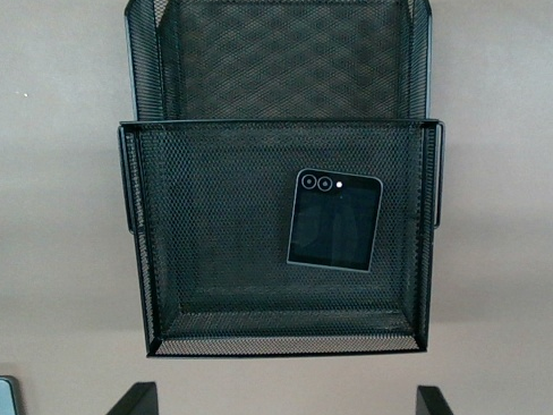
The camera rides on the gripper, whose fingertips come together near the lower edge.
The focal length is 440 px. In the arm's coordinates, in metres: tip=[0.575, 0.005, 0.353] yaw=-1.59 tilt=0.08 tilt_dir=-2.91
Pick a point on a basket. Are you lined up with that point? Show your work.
Basket: pixel (247, 313)
Where the gripper would land: (300, 258)
Offset right in the image ≈ -0.059 m
Offset up in the image ≈ -0.080 m
Image right, in the arm's axes = (cos(yaw), sin(yaw)) = (cos(-1.59), sin(-1.59)) = (-0.019, -1.000)
Image up, in the arm's axes = (-sin(yaw), cos(yaw)) = (1.000, -0.019)
Move = offset right × image right + offset up × image up = -0.059 × (-0.019, -1.000) + (-0.080) × (1.000, -0.019) = (-0.079, 0.061) m
New position = tip + move = (0.575, 0.005) + (-0.079, 0.061) = (0.496, 0.066) m
Length of the move = √((-0.079)² + 0.061²) = 0.100 m
Lined up (within 0.02 m)? 0.100 ≥ 0.02, so no
